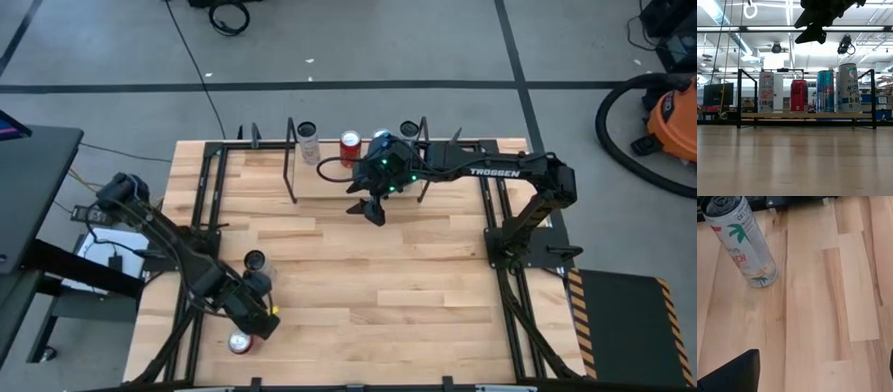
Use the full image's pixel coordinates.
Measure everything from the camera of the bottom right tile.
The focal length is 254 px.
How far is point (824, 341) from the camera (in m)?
0.37
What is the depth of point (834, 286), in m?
0.41
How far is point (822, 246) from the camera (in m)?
0.45
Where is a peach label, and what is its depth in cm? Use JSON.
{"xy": [742, 240], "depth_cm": 33.7}
